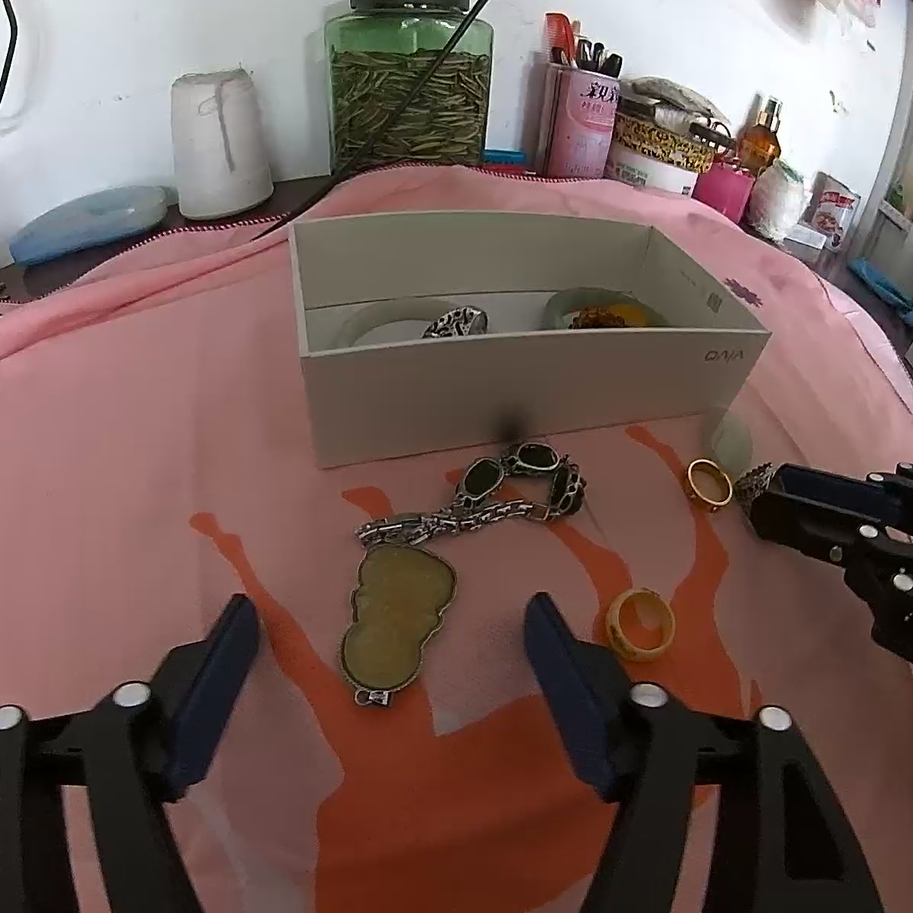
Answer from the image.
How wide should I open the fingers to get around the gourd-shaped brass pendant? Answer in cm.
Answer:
2.1 cm
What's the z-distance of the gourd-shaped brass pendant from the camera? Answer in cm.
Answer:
12.7 cm
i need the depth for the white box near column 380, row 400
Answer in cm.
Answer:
13.3 cm
